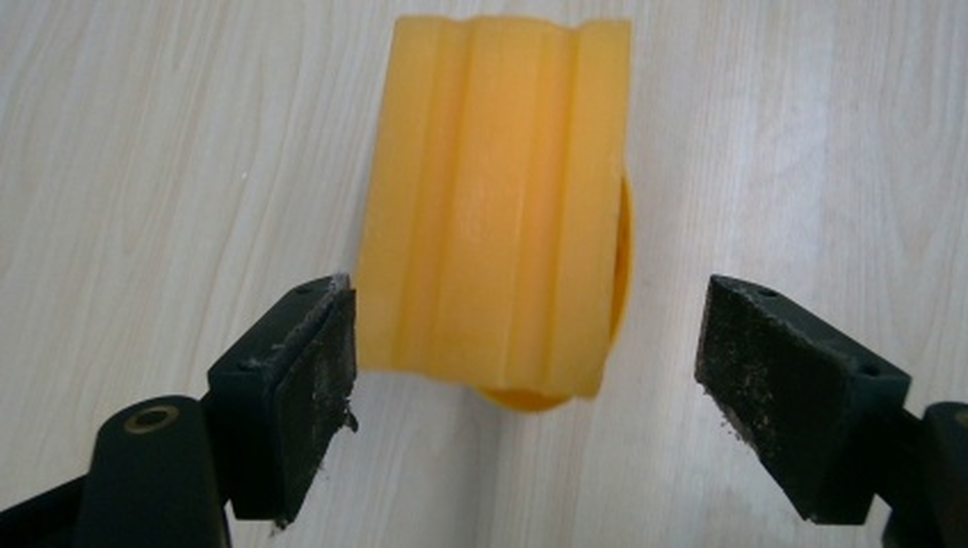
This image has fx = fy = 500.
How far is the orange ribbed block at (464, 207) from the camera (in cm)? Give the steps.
Real span ~ 6.9 cm
Opposite edges: (367, 202), (618, 216)
Span in the image = sqrt((618 - 367)**2 + (216 - 202)**2) = 251 px
Depth = focal length * real span / span in the image = 500 * 6.9 / 251 = 13.7 cm
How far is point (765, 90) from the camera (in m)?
0.217
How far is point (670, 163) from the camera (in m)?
0.217
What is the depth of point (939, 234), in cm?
20.0
